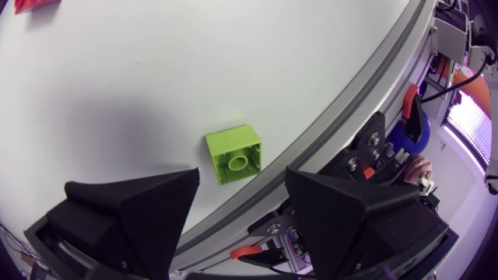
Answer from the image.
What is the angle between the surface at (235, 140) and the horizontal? 88°
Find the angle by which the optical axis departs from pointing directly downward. 45°
